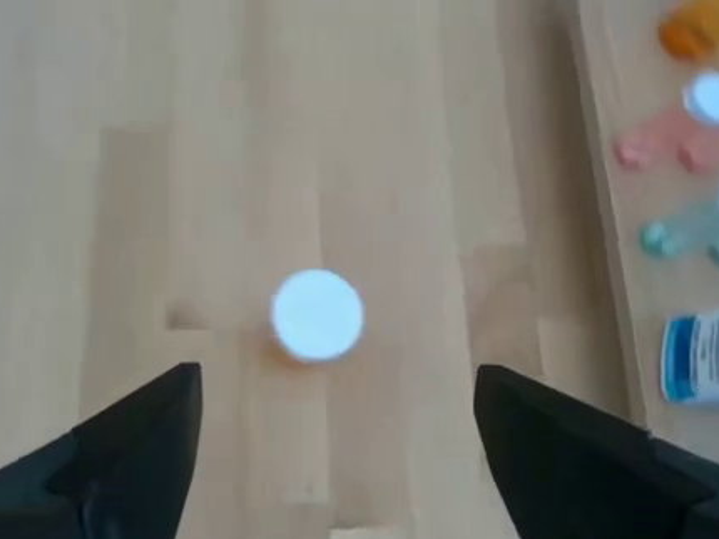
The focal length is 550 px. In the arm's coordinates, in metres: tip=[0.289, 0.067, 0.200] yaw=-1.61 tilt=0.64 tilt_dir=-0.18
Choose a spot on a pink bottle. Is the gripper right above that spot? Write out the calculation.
Pink bottle: at (708, 111)
Going straight down, the gripper lands at: (264, 433)
Gap right in the image ≈ 0.219 m
Gap up in the image ≈ 0.157 m
Image right, in the arm's axes = (cos(yaw), sin(yaw)) = (cos(-1.61), sin(-1.61)) = (-0.039, -0.999)
Image up, in the arm's axes = (-sin(yaw), cos(yaw)) = (0.999, -0.039)
Move = gap right * image right + gap up * image up = 0.219 * (-0.039, -0.999) + 0.157 * (0.999, -0.039) = (0.148, -0.225) m
Target = tip + move = (0.289, 0.067) + (0.148, -0.225) = (0.437, -0.158) m
Distance to move = sqrt(0.148^2 + (-0.225)^2) = 0.269 m
Lined up (within 0.02 m)? 0.269 >= 0.02, so no
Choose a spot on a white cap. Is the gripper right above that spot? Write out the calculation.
White cap: at (316, 307)
Going straight down, the gripper lands at: (264, 433)
Gap right in the image ≈ 0.021 m
Gap up in the image ≈ 0.058 m
Image right, in the arm's axes = (cos(yaw), sin(yaw)) = (cos(-1.61), sin(-1.61)) = (-0.039, -0.999)
Image up, in the arm's axes = (-sin(yaw), cos(yaw)) = (0.999, -0.039)
Move = gap right * image right + gap up * image up = 0.021 * (-0.039, -0.999) + 0.058 * (0.999, -0.039) = (0.057, -0.023) m
Target = tip + move = (0.289, 0.067) + (0.057, -0.023) = (0.346, 0.044) m
Distance to move = sqrt(0.057^2 + (-0.023)^2) = 0.061 m
Lined up (within 0.02 m)? 0.061 >= 0.02, so no
